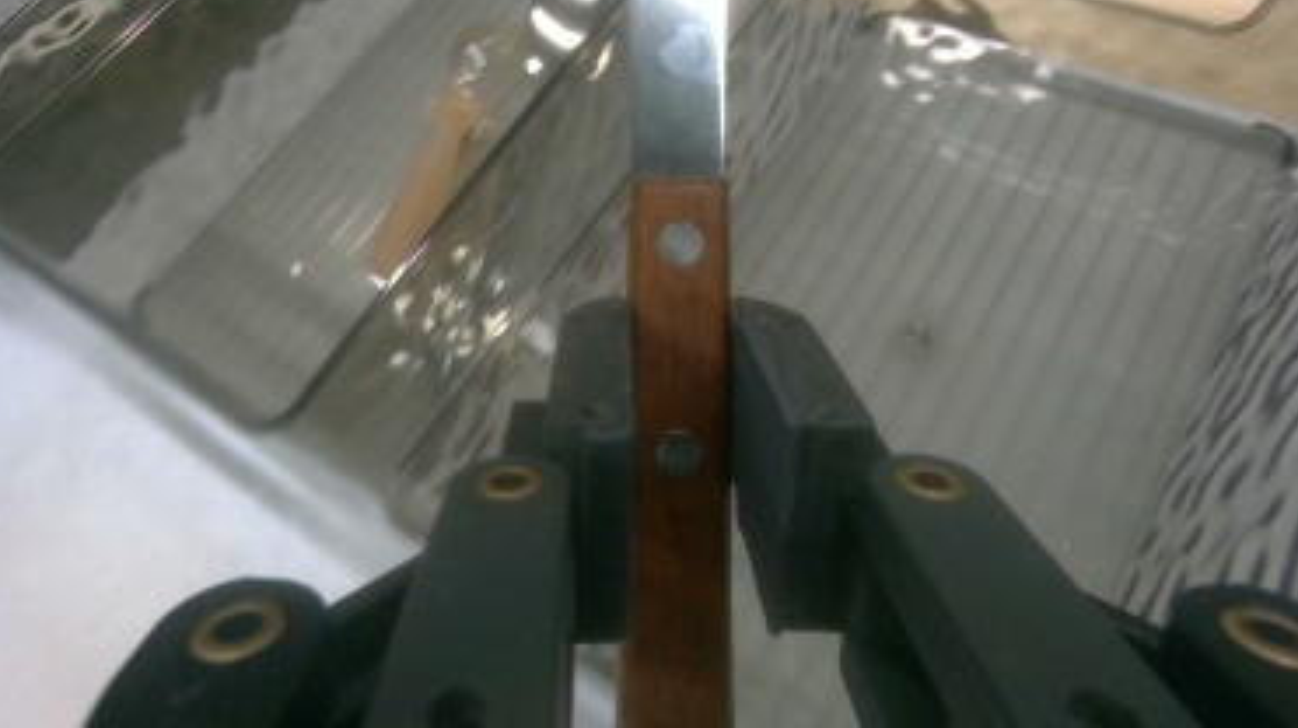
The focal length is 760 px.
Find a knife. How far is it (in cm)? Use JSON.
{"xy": [676, 649], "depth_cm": 8.2}
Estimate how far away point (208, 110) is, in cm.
30.5
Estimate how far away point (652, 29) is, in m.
0.091
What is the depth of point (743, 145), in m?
0.248
